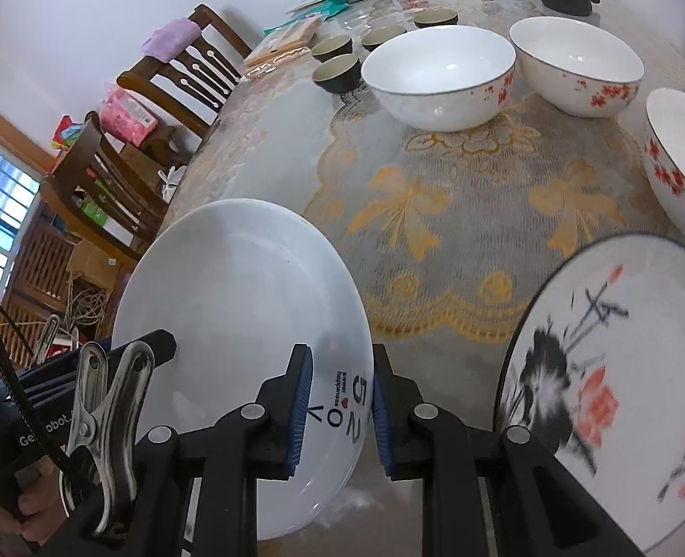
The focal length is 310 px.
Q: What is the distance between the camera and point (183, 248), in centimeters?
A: 16.8 centimeters
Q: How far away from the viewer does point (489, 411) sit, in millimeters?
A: 143 millimeters
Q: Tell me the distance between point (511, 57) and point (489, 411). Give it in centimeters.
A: 23.7 centimeters
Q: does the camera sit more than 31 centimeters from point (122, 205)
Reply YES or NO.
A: YES
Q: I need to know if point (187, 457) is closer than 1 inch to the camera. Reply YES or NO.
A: NO
